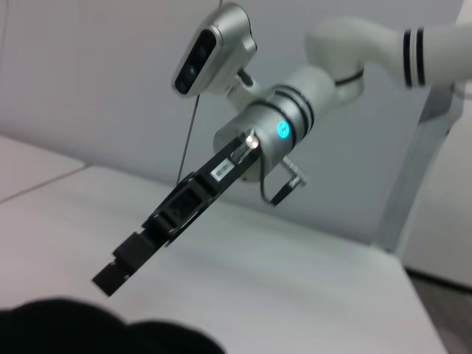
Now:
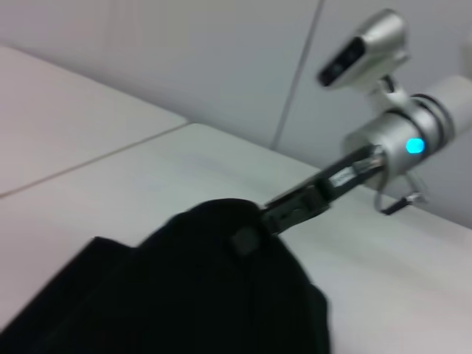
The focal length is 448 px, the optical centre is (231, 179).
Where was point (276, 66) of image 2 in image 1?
[171, 106]
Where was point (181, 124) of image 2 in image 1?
[77, 168]
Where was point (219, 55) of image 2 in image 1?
[113, 98]
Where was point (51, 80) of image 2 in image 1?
out of view
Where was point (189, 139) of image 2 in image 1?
[85, 183]
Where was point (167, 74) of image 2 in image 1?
[61, 119]
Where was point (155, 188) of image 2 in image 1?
[43, 237]
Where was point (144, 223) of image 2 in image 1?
[27, 274]
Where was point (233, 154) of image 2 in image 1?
[133, 194]
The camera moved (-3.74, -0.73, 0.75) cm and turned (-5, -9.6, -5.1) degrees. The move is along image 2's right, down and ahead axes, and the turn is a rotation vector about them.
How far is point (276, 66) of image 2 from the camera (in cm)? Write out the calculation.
Same point in image 1: (171, 106)
Lens distortion: small
Without the rotation = (171, 106) rotated by (5, 9.6, 5.1) degrees = (255, 64)
Disparity in x = 255 − 276 = -21 px
Pixels from centre = 255 − 231 = 24 px
Depth = (focal length × move right − pixels from centre × move ahead) ÷ disparity = (448 × (-3.74) − 24 × 0.75) ÷ (-21) = (-1675.52 − 18) ÷ (-21) = -1693.52 ÷ (-21) = 80.6 cm
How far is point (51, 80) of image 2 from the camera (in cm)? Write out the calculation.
Same point in image 1: out of view, so can't triangulate
Depth ≈ 81.0 cm
